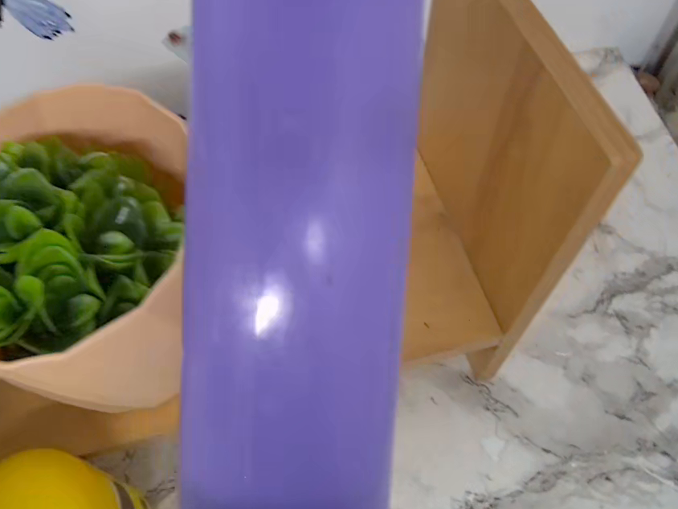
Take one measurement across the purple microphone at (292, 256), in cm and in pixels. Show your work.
Real size ≈ 3.1 cm
Endpoints: (184, 252), (407, 261)
Size in pixels = sqrt((407 - 184)^2 + (261 - 252)^2) = 223 px
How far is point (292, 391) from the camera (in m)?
0.07
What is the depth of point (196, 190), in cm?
7.5
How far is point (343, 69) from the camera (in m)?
0.07
